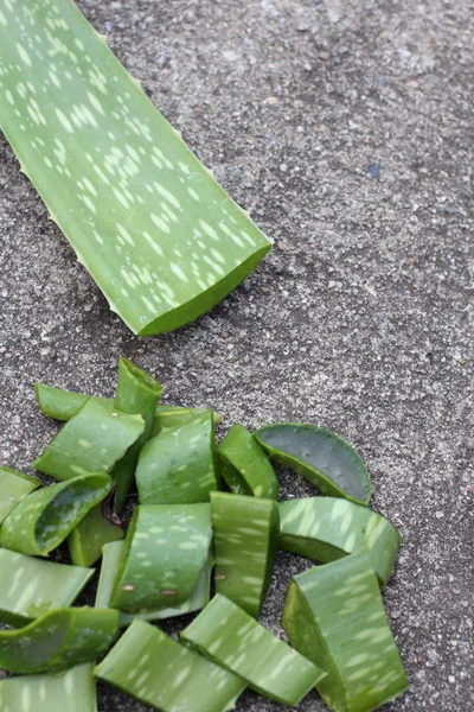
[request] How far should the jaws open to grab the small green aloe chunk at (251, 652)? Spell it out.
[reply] one inch
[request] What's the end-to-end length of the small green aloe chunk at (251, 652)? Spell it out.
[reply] two inches
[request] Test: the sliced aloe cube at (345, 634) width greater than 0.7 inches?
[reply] yes
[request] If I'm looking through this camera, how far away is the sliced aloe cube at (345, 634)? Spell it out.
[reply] twenty-one inches
